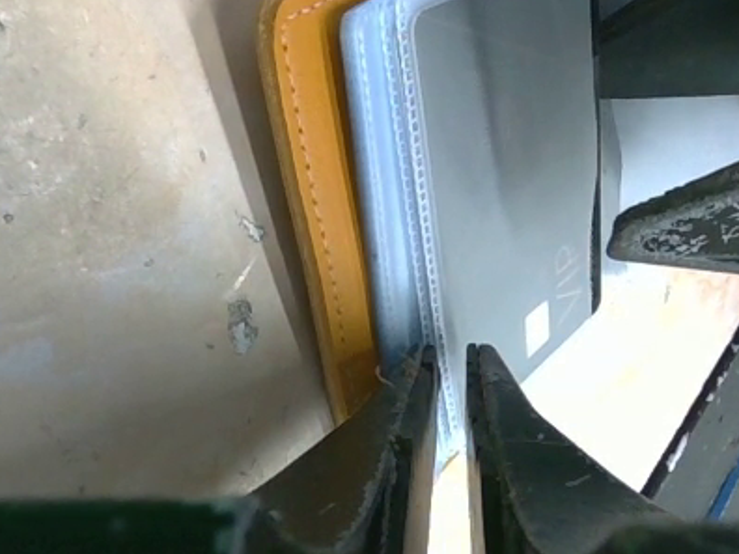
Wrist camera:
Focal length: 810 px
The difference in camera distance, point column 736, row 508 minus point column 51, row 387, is 0.247 m.
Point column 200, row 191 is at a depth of 0.115 m.
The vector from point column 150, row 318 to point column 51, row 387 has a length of 0.015 m.
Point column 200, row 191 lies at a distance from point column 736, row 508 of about 0.325 m.
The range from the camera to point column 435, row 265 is 0.142 m.
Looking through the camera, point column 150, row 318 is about 0.113 m away.
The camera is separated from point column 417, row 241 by 0.138 m.
